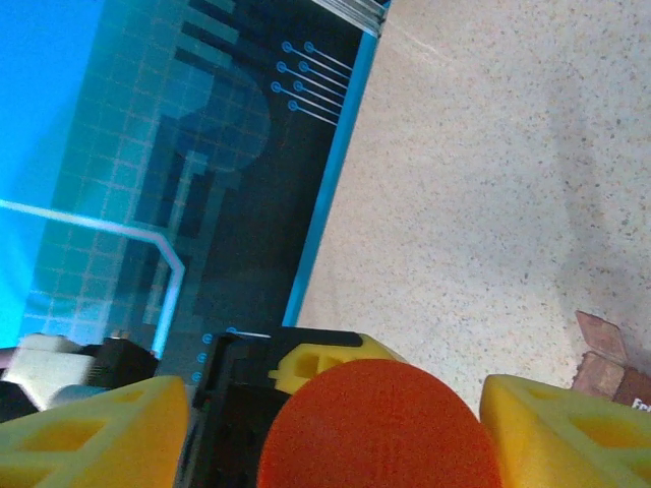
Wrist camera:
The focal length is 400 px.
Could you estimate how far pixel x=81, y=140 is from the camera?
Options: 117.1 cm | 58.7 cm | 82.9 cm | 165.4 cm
58.7 cm
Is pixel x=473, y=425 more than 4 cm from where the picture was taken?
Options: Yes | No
Yes
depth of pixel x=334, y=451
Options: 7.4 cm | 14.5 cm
7.4 cm
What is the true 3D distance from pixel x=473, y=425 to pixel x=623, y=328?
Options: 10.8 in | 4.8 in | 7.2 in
10.8 in
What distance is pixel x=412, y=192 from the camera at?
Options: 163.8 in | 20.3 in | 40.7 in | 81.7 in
20.3 in
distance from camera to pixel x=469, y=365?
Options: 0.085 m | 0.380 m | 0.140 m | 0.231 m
0.380 m
